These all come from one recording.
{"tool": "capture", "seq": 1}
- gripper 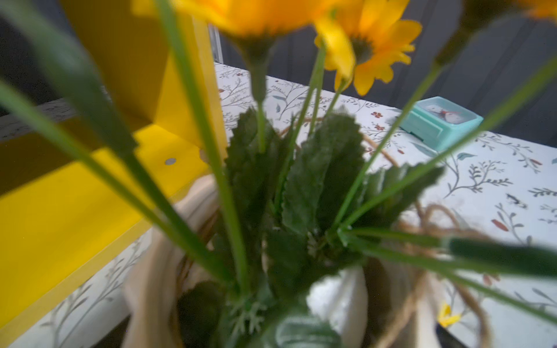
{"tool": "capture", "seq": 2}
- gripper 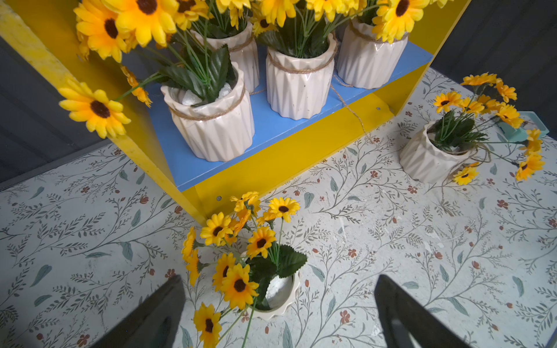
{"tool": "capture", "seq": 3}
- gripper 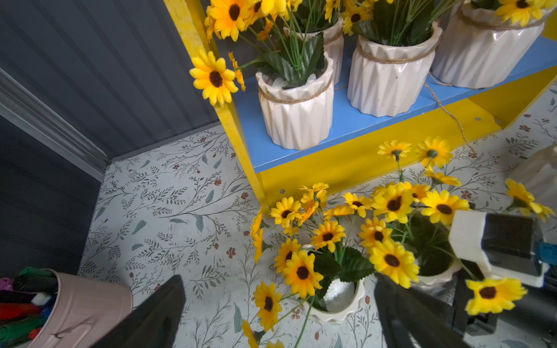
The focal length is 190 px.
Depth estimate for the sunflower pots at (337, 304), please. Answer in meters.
0.222 m
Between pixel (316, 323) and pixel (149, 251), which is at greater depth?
pixel (149, 251)
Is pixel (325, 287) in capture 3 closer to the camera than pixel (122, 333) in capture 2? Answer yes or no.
no
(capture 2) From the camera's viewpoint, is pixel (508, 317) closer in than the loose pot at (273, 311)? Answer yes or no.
no
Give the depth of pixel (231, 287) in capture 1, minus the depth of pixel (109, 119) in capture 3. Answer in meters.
-0.417 m
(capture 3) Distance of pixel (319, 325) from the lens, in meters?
0.264 m
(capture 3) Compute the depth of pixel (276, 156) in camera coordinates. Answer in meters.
0.252 m
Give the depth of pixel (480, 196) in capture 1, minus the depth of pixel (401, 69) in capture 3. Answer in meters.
-0.030 m
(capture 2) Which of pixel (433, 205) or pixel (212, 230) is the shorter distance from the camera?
pixel (212, 230)
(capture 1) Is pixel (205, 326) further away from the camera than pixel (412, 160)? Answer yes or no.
no
